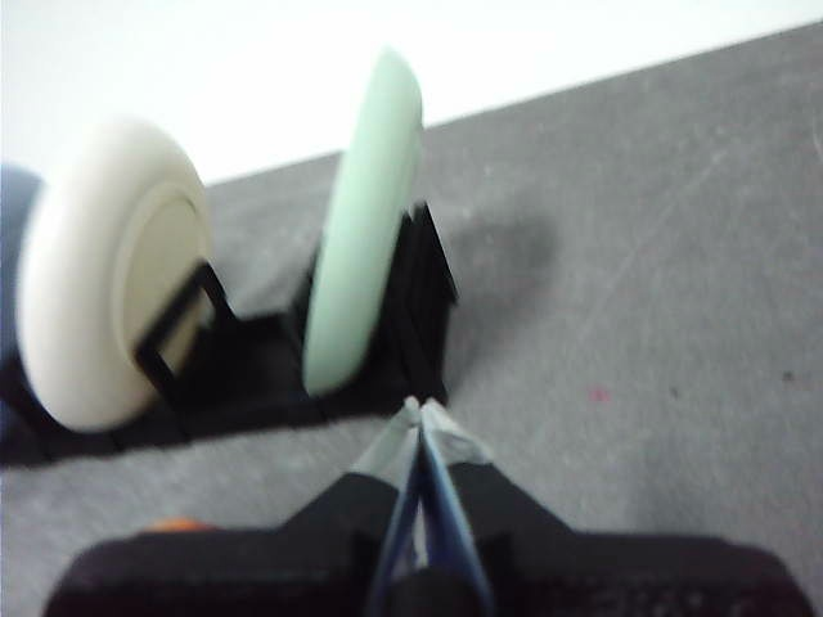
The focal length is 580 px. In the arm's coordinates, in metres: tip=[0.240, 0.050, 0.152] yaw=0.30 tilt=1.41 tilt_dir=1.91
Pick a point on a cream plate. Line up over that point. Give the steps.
Cream plate: at (111, 270)
Going straight down, the gripper lands: below the image
Error right in the image ≈ -0.174 m
Error up in the image ≈ 0.178 m
Image right, in the arm's axes = (cos(yaw), sin(yaw)) = (cos(0.30), sin(0.30)) = (0.955, 0.296)
Image up, in the arm's axes = (-sin(yaw), cos(yaw)) = (-0.296, 0.955)
Move = error right · image right + error up · image up = -0.174 · (0.955, 0.296) + 0.178 · (-0.296, 0.955) = (-0.219, 0.118) m
New position = tip + move = (0.240, 0.050) + (-0.219, 0.118) = (0.021, 0.168) m
Distance to move = √((-0.219)² + 0.118²) = 0.249 m
Lined up before moving (within 0.02 m)? 0.249 ≥ 0.02, so no
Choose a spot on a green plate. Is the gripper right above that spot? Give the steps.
Green plate: at (367, 212)
Going straight down, the gripper lands: below the image
Error right in the image ≈ -0.024 m
Error up in the image ≈ 0.138 m
Image right, in the arm's axes = (cos(yaw), sin(yaw)) = (cos(0.30), sin(0.30)) = (0.955, 0.296)
Image up, in the arm's axes = (-sin(yaw), cos(yaw)) = (-0.296, 0.955)
Move = error right · image right + error up · image up = -0.024 · (0.955, 0.296) + 0.138 · (-0.296, 0.955) = (-0.064, 0.125) m
New position = tip + move = (0.240, 0.050) + (-0.064, 0.125) = (0.176, 0.175) m
Distance to move = √((-0.064)² + 0.125²) = 0.140 m
Lined up (within 0.02 m)? 0.140 ≥ 0.02, so no
